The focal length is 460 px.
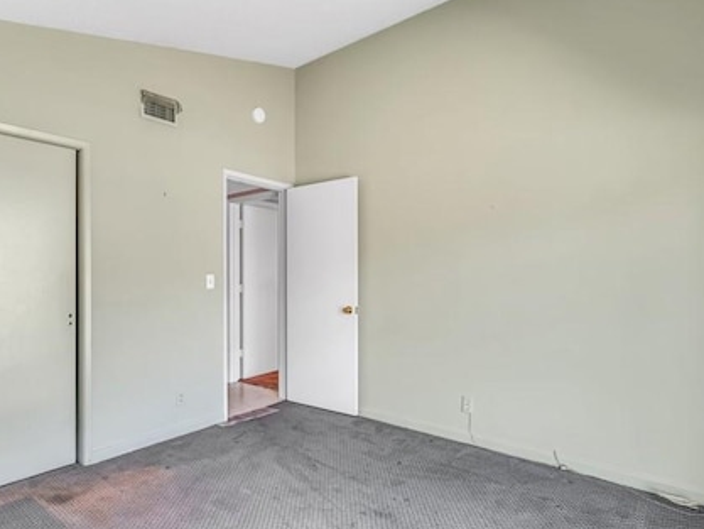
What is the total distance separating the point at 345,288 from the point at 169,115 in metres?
1.95

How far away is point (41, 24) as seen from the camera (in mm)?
2512

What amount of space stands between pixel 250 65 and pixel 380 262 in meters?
2.03

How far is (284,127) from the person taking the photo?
4260 millimetres

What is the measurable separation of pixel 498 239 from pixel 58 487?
316 centimetres

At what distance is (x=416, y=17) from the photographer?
367cm

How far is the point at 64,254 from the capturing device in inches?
104

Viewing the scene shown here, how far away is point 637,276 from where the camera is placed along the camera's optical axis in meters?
2.85

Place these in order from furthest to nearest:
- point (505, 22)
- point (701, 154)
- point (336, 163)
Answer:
1. point (336, 163)
2. point (505, 22)
3. point (701, 154)

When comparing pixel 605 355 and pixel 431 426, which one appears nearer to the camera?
pixel 605 355

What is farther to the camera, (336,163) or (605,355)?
(336,163)

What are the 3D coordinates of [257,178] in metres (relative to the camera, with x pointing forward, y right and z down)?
(3.96, -0.85, -0.76)

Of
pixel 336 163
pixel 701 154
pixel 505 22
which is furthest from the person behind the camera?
pixel 336 163

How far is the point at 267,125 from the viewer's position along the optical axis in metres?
4.06

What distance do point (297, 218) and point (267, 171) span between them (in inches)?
20.1

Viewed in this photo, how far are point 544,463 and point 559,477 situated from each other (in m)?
0.19

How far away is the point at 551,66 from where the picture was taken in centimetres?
313

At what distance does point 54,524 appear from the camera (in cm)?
203

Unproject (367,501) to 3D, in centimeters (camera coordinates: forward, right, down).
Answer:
(247, 7, 128)

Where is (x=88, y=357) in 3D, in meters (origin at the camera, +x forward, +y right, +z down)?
(2.71, -1.68, 0.59)

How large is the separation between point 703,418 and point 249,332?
4.00m

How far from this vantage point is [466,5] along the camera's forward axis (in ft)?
11.3
